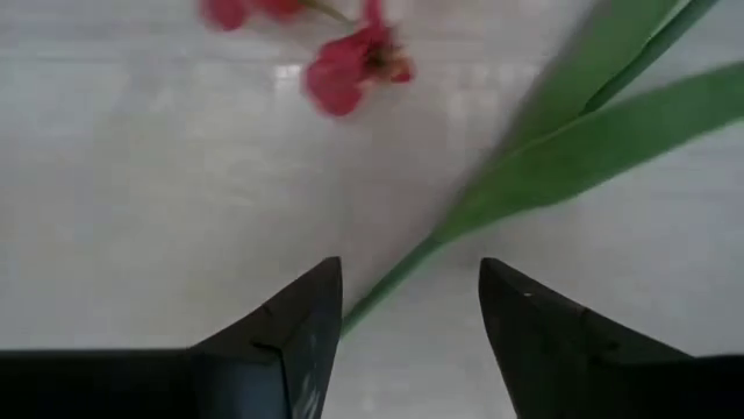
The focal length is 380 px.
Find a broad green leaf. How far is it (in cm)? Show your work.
Position in the image: (629, 133)
Opposite edges: (574, 121), (602, 181)
Size in pixels = √((602 - 574)² + (181 - 121)²) = 66 px
Actual size ≈ 2.0 cm
Depth = focal length · actual size / size in pixels = 380 · 2.0 / 66 = 11.5 cm
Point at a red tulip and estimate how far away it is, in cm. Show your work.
Position in the image: (363, 59)
Opposite edges: (305, 84), (393, 37)
Size in pixels = √((393 - 305)² + (84 - 37)²) = 100 px
Actual size ≈ 2.8 cm
Depth = focal length · actual size / size in pixels = 380 · 2.8 / 100 = 10.6 cm
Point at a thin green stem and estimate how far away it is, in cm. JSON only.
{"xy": [665, 40], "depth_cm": 10.3}
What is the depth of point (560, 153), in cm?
10.9
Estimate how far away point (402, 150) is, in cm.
11.1
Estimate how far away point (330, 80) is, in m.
0.107
